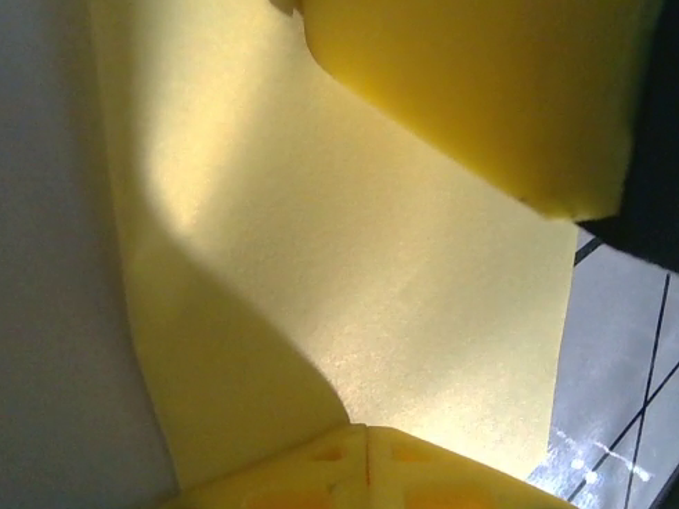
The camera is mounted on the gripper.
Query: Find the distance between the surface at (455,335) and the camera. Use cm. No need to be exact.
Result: Close to 10 centimetres.
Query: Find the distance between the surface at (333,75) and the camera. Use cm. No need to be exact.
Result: Close to 6 centimetres.
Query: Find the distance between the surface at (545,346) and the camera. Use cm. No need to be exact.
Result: Close to 13 centimetres.
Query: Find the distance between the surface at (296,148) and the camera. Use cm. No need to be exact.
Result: Close to 7 centimetres.
